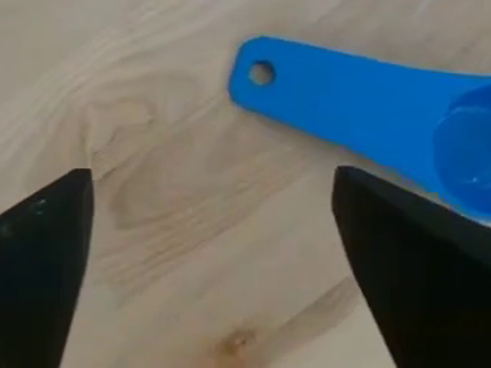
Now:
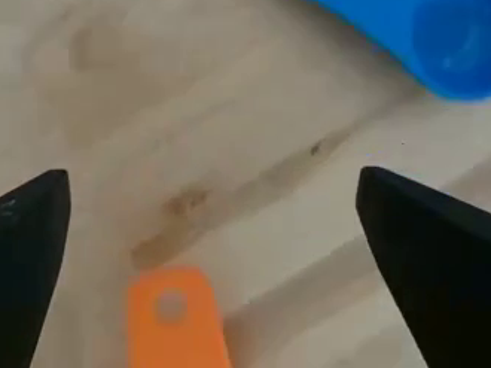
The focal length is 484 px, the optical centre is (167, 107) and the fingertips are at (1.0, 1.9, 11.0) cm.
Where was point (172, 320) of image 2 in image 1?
out of view
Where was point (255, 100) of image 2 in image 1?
[289, 237]
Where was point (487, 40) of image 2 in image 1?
out of view
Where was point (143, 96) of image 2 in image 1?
[183, 245]
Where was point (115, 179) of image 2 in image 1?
[165, 327]
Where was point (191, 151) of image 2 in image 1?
[234, 294]
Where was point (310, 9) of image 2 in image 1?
[331, 144]
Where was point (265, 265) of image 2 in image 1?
out of view
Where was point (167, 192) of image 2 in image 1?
[217, 335]
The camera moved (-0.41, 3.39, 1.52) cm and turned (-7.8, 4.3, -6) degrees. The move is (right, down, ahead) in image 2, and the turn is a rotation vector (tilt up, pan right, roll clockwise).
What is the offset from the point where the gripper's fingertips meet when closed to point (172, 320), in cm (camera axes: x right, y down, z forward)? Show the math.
Same point in image 1: out of view, so can't triangulate
Depth ≈ 16.0 cm
Right of the camera = (x − centre x) × depth ÷ focal length = (172 − 167) × 16.0 ÷ 484 = 0.2 cm
Down from the camera = (y − centre y) × depth ÷ focal length = (320 − 107) × 16.0 ÷ 484 = 7.0 cm
Offset = (right, down, depth) − fingertips = (0.2, 7.0, 16.0) − (1.0, 1.9, 11.0) = (-0.8, 5.1, 5.0) cm
Between the fingers? no
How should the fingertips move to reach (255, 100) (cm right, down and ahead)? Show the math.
Same point in image 1: (289, 237)
Lens distortion: small
With the camera's turn undone = (289, 237) rotated by (7.8, -4.3, 6) degrees = (238, 177)
Parallax in y = 177 − 100 = 77 px
Pixels from centre = 177 − 107 = 70 px
Depth = (focal length × move down − pixels from centre × move ahead) ÷ parallax = (484 × 3.39 − 70 × 1.52) ÷ 77 = (1640.76 − 106.4) ÷ 77 = 1534.36 ÷ 77 = 19.9 cm
Right of the camera = (x − centre x) × depth ÷ focal length = (255 − 167) × 19.9 ÷ 484 = 3.6 cm
Down from the camera = (y − centre y) × depth ÷ focal length = (100 − 107) × 19.9 ÷ 484 = -0.3 cm
Offset = (right, down, depth) − fingertips = (3.6, -0.3, 19.9) − (1.0, 1.9, 11.0) = (2.6, -2.2, 8.9) cm
Between the fingers? no
